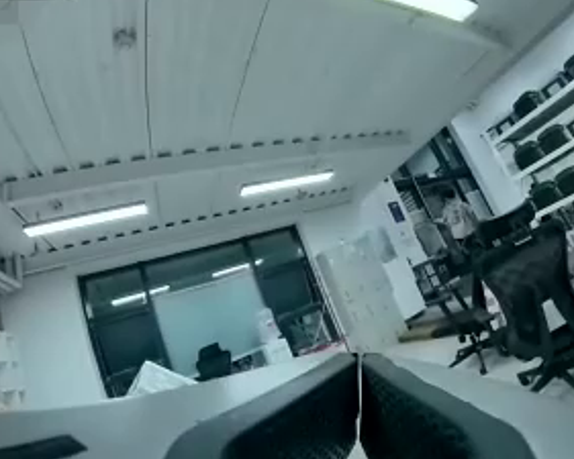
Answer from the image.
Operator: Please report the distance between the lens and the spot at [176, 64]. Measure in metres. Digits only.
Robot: 2.03
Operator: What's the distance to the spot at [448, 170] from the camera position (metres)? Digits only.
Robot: 5.20
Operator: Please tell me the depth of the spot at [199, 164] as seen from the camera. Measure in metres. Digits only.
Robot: 3.12
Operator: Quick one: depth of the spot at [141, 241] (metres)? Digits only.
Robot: 4.61
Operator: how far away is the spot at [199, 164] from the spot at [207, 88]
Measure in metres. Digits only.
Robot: 0.91
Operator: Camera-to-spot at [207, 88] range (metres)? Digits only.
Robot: 2.37
